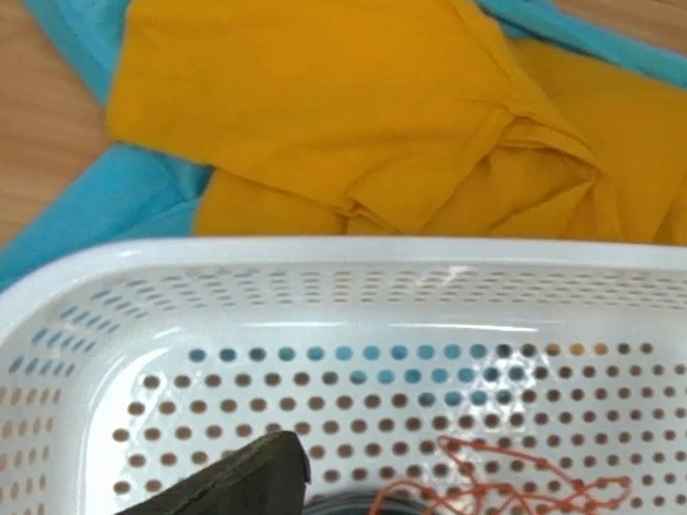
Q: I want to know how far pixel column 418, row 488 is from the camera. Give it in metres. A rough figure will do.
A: 0.39 metres
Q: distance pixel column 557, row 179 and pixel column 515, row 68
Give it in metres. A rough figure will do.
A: 0.05 metres
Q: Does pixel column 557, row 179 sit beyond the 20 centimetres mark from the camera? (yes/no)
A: yes
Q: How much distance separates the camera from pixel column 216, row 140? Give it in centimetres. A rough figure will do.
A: 41 centimetres
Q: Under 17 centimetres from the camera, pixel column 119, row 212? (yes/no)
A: no
